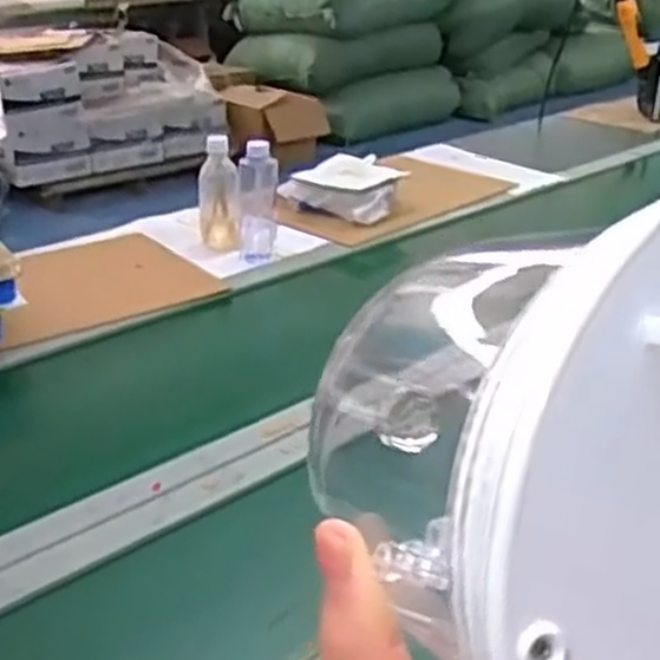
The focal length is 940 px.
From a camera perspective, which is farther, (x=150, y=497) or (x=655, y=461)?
(x=150, y=497)

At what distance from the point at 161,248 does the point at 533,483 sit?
133.3cm

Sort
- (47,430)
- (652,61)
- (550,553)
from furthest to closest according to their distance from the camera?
1. (652,61)
2. (47,430)
3. (550,553)

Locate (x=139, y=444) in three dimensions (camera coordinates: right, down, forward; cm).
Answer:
(-25.8, 15.5, 127.2)

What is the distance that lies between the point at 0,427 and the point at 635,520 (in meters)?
1.103

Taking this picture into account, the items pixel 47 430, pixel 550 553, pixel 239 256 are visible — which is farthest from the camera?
pixel 239 256

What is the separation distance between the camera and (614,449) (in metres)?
0.149

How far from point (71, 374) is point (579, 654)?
1.118 metres

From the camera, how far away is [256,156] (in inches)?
54.13

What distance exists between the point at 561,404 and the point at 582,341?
0.010 meters

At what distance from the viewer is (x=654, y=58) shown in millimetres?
2341

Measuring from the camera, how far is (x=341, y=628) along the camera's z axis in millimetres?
229

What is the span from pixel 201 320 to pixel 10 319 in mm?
266

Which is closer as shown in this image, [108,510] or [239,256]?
[108,510]

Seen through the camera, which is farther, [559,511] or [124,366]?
[124,366]

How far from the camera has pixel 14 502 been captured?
3.856 feet

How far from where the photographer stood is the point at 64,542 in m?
0.803

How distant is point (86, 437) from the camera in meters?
1.233

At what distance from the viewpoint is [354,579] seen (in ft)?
0.752

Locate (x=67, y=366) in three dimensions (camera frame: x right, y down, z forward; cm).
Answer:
(-33.5, 4.7, 119.2)

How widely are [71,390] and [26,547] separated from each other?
0.443 m

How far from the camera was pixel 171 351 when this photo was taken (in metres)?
1.276

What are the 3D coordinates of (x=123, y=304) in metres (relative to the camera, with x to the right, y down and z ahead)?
(-0.277, -0.035, 1.248)
